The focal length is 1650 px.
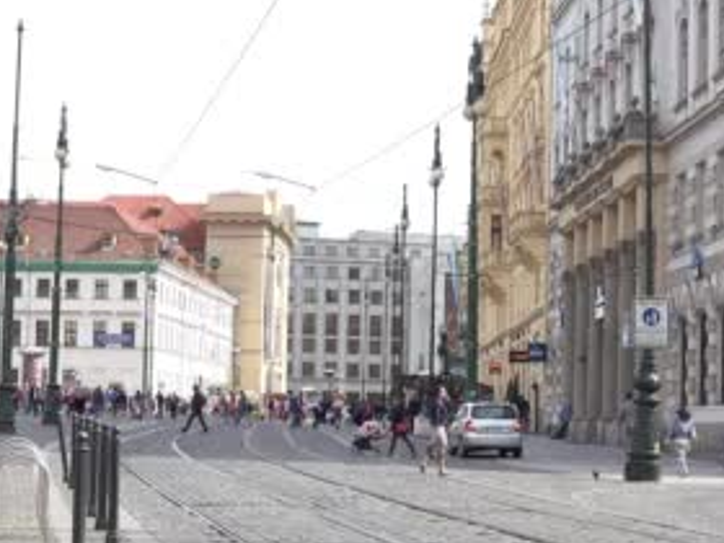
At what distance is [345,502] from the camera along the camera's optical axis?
22.1 m

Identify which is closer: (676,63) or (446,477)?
(446,477)

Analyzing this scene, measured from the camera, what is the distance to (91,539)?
49.8 feet

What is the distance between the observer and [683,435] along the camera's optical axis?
33.4 meters

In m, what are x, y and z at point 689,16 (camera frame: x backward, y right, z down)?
(-44.77, 8.61, -6.71)

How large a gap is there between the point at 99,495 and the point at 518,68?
6699 centimetres

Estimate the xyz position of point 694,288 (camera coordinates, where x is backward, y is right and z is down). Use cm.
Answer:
(-4364, 859, 45)

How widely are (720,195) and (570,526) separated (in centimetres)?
2369

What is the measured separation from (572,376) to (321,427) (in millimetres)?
22882

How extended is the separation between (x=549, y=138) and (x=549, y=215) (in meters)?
3.71

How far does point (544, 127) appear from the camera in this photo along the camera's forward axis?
2787 inches

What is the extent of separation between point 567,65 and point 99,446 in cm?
4787

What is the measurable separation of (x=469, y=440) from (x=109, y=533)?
27.5 m

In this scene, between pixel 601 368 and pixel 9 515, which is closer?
pixel 9 515

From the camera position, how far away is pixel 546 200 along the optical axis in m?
70.1

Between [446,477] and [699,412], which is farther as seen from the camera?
[699,412]

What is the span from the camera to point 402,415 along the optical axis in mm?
41452

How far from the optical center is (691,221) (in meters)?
44.7

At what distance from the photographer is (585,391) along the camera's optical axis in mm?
56622

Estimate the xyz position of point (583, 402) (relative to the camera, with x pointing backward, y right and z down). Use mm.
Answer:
(-57107, 7536, 4477)

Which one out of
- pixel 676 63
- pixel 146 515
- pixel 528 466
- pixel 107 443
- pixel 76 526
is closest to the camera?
pixel 76 526

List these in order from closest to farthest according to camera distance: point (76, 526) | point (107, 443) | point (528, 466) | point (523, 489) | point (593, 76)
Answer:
point (76, 526) → point (107, 443) → point (523, 489) → point (528, 466) → point (593, 76)

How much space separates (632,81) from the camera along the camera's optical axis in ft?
164
